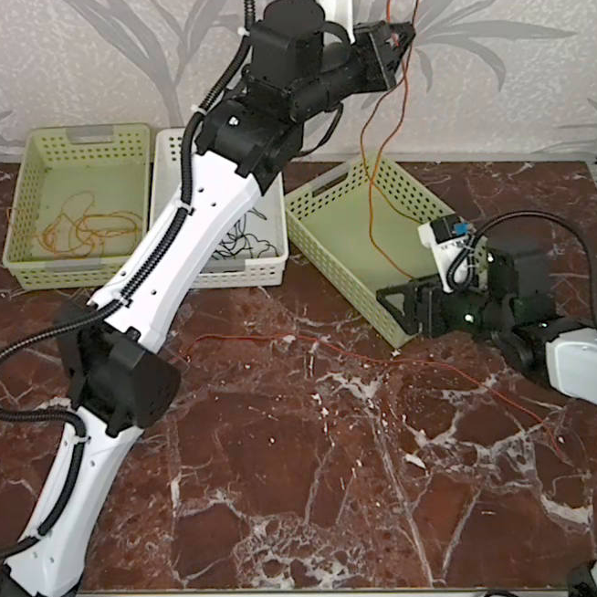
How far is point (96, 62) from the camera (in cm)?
112.1
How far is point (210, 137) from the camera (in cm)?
62.4
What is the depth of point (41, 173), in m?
1.201
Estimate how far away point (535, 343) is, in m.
0.683
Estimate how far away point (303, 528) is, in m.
0.833
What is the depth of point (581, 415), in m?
0.928
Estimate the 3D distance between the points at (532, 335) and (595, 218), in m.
0.573
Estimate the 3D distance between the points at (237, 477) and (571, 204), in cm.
74.6
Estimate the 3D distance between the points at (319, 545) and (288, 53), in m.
0.594
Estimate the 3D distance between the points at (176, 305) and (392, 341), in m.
0.477
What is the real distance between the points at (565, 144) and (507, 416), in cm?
58.4
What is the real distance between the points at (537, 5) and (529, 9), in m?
0.012
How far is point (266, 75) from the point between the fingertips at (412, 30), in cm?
22.8
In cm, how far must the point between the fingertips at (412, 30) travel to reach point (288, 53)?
22.8
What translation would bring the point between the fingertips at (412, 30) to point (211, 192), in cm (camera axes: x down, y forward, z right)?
18.7, -15.2, -21.4
